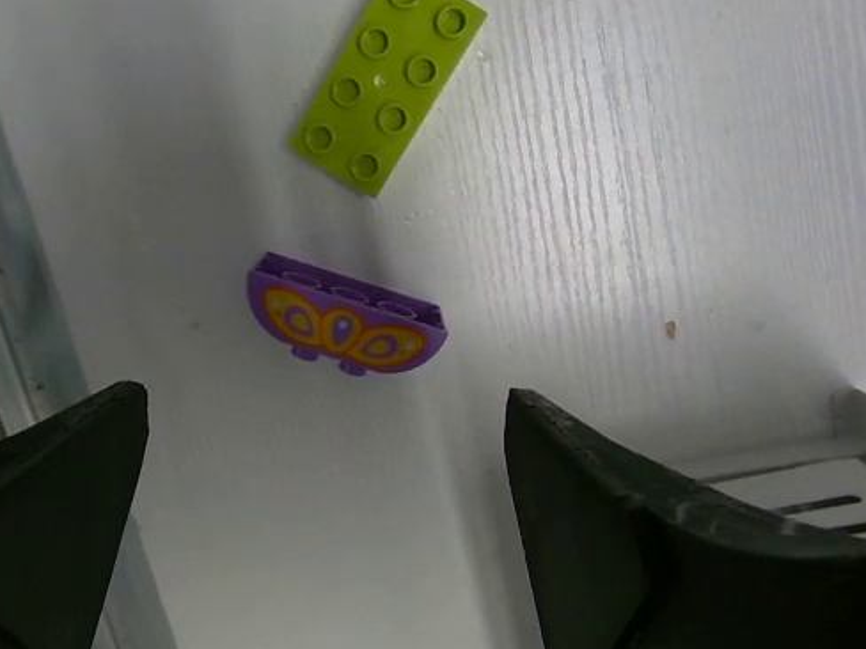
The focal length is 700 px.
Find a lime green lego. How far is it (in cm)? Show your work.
Position in the image: (416, 31)
Edge pixels: (343, 52), (430, 105)
Span in the image = √((430 − 343)² + (105 − 52)²) = 102 px
True span ≈ 3.0 cm
Distance from the camera = focal length × true span ÷ span in the image = 700 × 3.0 ÷ 102 = 20.6 cm
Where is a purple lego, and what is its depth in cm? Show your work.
Position in the image: (329, 314)
Edge pixels: (248, 293), (436, 353)
Span in the image = √((436 − 248)² + (353 − 293)²) = 197 px
True span ≈ 6.1 cm
Distance from the camera = focal length × true span ÷ span in the image = 700 × 6.1 ÷ 197 = 21.7 cm
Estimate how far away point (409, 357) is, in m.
0.216
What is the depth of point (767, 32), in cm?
21.2
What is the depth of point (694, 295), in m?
0.237
